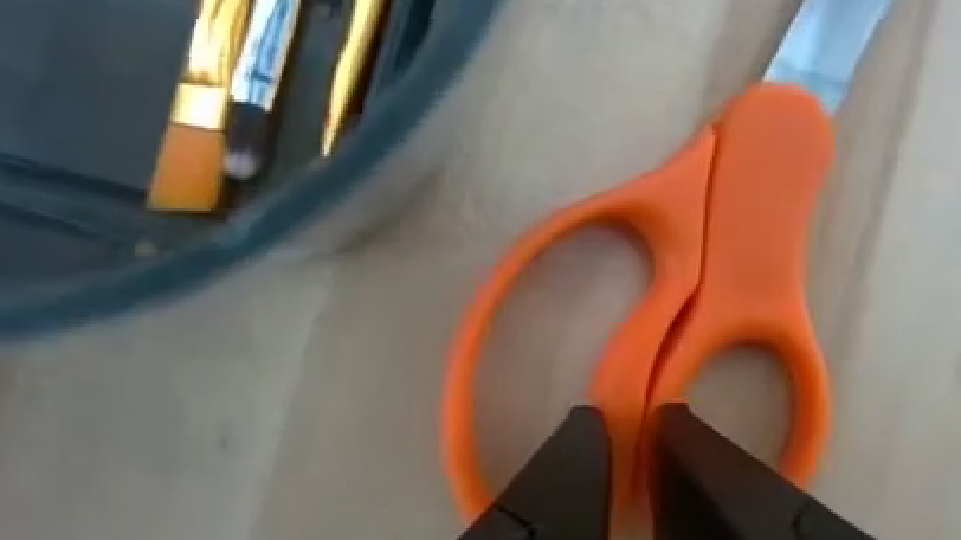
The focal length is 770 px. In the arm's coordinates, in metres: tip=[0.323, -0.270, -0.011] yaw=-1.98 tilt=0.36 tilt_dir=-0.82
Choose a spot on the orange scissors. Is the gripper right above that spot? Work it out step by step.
Orange scissors: at (718, 211)
Spot straight below the gripper: (623, 430)
Offset right in the image ~ 0.012 m
Offset up in the image ~ 0.031 m
Image right, in the arm's axes = (cos(yaw), sin(yaw)) = (cos(-1.98), sin(-1.98)) = (-0.398, -0.917)
Image up, in the arm's axes = (-sin(yaw), cos(yaw)) = (0.917, -0.398)
Move = offset right * image right + offset up * image up = 0.012 * (-0.398, -0.917) + 0.031 * (0.917, -0.398) = (0.024, -0.023) m
Target = tip + move = (0.323, -0.270) + (0.024, -0.023) = (0.347, -0.293) m
Distance to move = sqrt(0.024**2 + (-0.023)**2) = 0.033 m
Lined up (within 0.02 m)? 0.033 >= 0.02, so no
